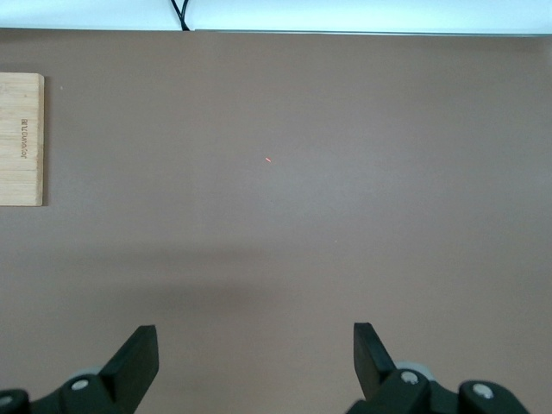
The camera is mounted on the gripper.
Prompt: Quick one: depth of pixel (266, 360)?
Response: Pixel (266, 360) sits about 0.614 m away.

Prompt: Where along the depth axis is pixel (213, 269), counting from the camera?
Response: 0.613 m from the camera.

Prompt: dist pixel (47, 381) to pixel (266, 360)?
Response: About 0.400 m apart.

Prompt: distance camera pixel (359, 155)
Response: Depth: 0.620 m.

